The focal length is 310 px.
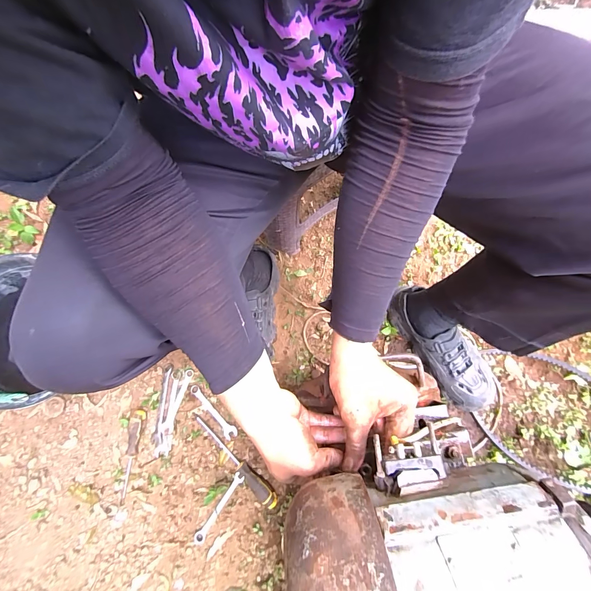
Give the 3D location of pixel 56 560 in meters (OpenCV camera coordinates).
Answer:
(-0.470, 0.522, 0.602)

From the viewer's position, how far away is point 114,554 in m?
0.61

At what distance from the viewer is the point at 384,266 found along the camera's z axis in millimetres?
308

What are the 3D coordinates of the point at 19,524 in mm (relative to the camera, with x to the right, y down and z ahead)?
(-559, 463, 619)

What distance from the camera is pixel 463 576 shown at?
0.644 ft

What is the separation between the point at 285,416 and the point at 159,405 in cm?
47.7

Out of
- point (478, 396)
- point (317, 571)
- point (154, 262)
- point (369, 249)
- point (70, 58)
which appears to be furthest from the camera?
point (478, 396)

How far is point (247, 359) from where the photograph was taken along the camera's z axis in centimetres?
31.0

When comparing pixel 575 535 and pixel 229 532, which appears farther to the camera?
pixel 229 532

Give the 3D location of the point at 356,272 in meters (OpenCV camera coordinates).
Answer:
(0.062, -0.023, 0.313)

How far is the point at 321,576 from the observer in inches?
7.84

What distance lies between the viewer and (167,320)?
27.8 cm

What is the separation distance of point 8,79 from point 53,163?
4.7cm

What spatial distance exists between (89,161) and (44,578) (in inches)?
32.49

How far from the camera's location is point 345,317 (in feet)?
1.08

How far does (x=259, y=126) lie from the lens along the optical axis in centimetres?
23.1

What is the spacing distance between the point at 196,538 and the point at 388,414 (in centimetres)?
55.6

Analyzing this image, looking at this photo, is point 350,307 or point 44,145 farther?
point 350,307

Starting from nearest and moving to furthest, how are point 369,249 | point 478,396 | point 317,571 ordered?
point 317,571, point 369,249, point 478,396

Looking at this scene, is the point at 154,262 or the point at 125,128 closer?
the point at 125,128

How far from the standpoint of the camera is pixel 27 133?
6.87 inches

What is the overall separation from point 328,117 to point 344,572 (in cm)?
33.2

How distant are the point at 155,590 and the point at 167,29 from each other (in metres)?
0.86
